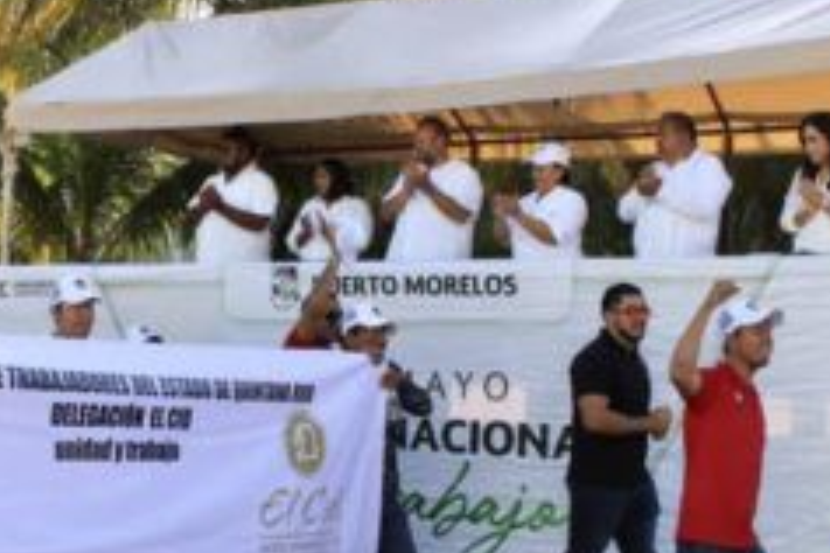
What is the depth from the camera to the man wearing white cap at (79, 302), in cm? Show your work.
Opposite edges: (76, 272), (76, 339)
Physical size parallel to the image plane ≈ 33.1 cm
Size in the image = 339 - 272 = 67 px
Focal length ≈ 1610 px
Distance from the camera = focal length × physical size / size in the image = 1610 × 33.1 / 67 = 795.4 cm
